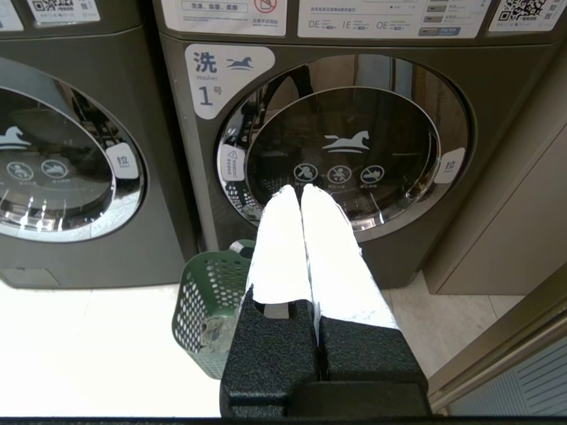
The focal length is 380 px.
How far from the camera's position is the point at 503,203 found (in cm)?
96.3

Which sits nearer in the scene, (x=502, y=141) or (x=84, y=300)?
(x=502, y=141)

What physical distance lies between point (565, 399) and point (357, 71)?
624 millimetres

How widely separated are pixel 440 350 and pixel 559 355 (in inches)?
25.87

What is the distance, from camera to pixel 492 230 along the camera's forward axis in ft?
3.436

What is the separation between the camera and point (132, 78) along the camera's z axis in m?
0.704

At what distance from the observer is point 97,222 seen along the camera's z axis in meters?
0.997

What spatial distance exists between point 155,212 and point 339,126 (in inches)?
20.90

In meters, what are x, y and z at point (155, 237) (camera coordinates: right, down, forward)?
(-0.367, 0.071, 1.088)

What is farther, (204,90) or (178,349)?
(178,349)

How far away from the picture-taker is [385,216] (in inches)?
39.42

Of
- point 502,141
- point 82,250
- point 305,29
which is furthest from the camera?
point 82,250

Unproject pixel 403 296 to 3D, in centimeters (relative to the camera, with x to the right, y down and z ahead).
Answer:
(40.9, 28.7, 133.0)

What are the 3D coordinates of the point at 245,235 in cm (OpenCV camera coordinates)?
(-10.3, 6.1, 105.0)

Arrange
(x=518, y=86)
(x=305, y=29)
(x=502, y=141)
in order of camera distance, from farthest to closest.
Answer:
(x=502, y=141) > (x=518, y=86) > (x=305, y=29)

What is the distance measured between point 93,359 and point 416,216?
1031 mm

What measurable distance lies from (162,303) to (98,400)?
33.0 cm

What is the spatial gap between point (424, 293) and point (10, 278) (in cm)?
137.5

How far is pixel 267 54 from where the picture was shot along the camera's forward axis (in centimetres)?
64.2

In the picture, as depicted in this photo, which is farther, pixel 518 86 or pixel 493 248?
pixel 493 248

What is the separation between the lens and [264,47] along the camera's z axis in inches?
24.90

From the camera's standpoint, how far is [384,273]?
1240 mm

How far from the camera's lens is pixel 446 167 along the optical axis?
0.875 m
